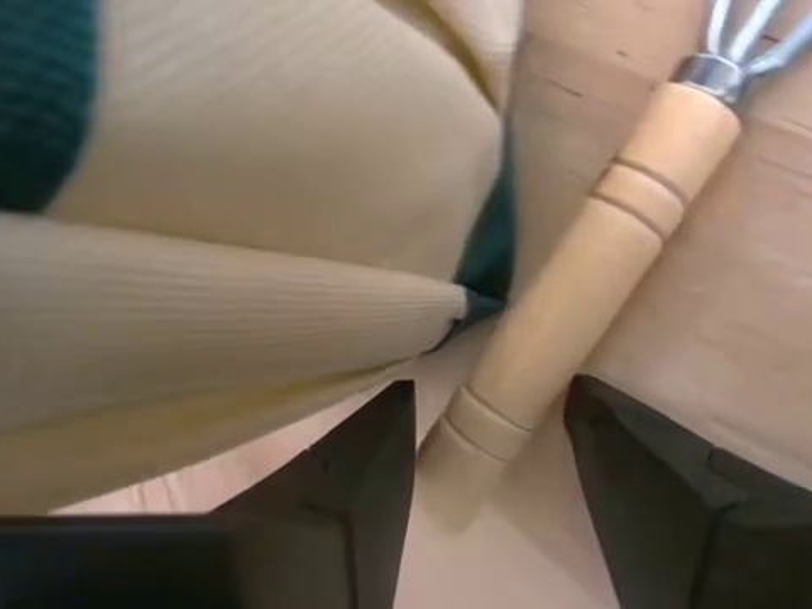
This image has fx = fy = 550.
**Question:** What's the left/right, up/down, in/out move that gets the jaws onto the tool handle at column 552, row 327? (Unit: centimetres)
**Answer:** right: 0.8 cm, up: 1.9 cm, back: 0.7 cm

